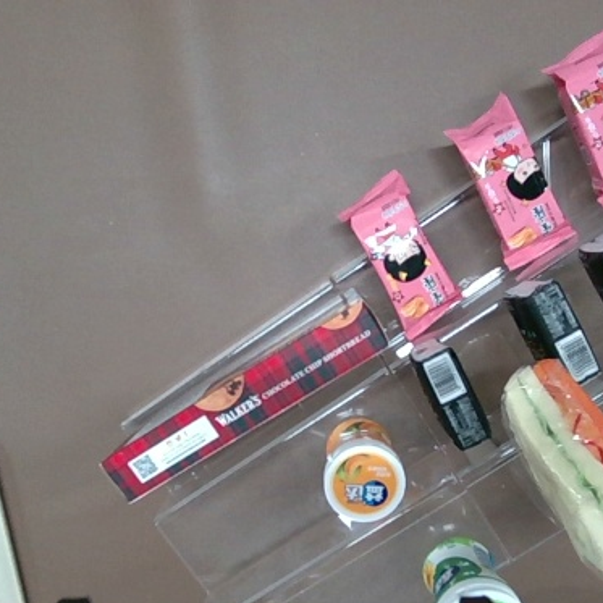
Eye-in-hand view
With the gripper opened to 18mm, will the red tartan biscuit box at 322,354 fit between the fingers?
No.

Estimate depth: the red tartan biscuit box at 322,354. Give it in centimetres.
Approximately 46.1cm.

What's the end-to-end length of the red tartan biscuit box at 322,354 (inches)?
Approximately 9.3in.

